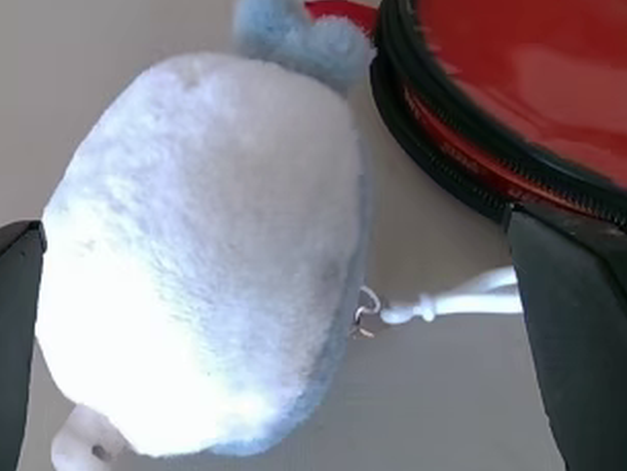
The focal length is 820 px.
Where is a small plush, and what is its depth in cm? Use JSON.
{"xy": [206, 249], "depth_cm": 16.1}
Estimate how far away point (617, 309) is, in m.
0.090
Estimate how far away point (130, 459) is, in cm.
19.1
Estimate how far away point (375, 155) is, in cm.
25.6
